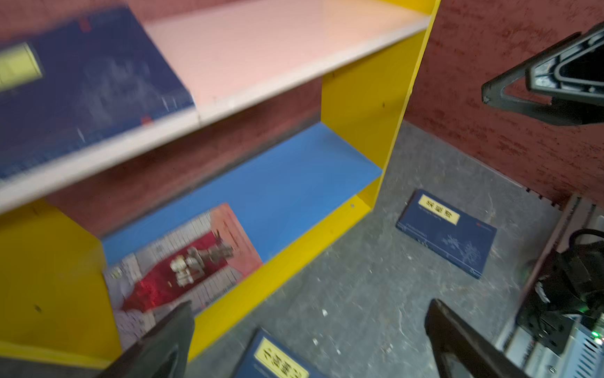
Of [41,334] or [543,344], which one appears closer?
[41,334]

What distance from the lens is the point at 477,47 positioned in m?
0.598

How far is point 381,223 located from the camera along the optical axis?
57.1 cm

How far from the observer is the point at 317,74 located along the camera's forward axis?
0.221 m

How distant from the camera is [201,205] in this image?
0.444 metres

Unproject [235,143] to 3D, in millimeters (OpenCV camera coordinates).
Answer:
(-203, -133, 730)

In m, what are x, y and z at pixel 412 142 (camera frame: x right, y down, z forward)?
(0.354, -0.141, 0.739)

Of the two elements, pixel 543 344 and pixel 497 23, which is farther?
pixel 497 23

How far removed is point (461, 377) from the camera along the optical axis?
0.080m

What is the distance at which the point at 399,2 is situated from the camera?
299mm

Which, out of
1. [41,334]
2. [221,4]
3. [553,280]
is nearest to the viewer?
[41,334]

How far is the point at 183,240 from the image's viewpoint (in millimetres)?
393

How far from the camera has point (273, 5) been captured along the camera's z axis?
314 mm

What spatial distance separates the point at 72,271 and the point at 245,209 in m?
0.233

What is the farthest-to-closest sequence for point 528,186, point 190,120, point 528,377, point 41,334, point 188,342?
point 528,186, point 41,334, point 190,120, point 188,342, point 528,377

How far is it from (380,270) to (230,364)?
32.9 cm

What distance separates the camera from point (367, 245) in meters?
0.541

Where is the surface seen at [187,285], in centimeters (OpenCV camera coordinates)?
(-16.8, 13.2, 35.7)

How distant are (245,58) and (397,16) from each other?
0.198 metres

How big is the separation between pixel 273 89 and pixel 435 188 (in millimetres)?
580

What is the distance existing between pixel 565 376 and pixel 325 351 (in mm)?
399

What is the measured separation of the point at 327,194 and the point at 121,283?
347 millimetres

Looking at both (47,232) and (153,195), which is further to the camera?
(153,195)
